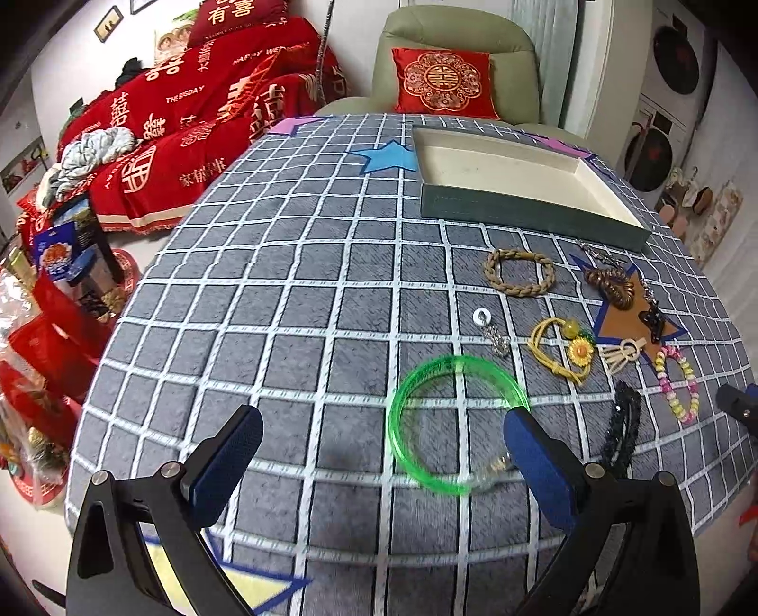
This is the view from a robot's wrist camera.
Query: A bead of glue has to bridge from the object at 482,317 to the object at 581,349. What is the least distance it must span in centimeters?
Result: 1.3 centimeters
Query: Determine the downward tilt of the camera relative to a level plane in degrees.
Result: 51°
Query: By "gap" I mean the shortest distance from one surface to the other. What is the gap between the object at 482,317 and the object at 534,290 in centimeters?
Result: 2.7 centimeters
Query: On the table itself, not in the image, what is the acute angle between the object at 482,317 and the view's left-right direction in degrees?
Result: 65°
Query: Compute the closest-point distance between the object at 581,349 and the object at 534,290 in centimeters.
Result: 2.4 centimeters
